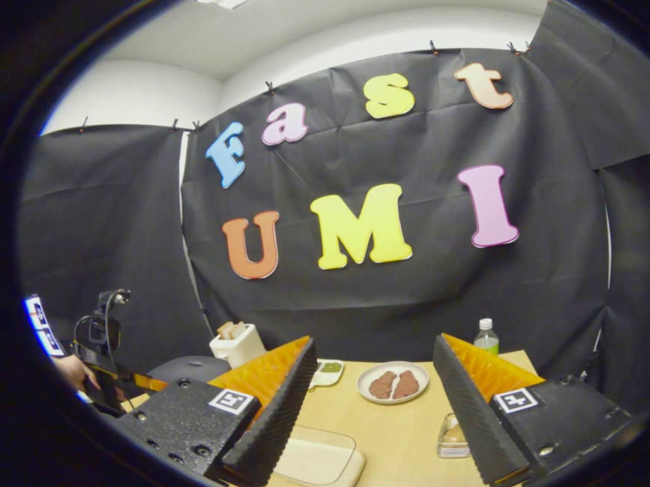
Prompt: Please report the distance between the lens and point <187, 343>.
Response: 102.8 cm

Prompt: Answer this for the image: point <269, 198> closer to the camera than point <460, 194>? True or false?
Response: false

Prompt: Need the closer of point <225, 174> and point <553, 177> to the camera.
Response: point <553, 177>

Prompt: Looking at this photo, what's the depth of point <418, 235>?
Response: 76.6 cm

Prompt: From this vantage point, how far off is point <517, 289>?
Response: 59.3 cm

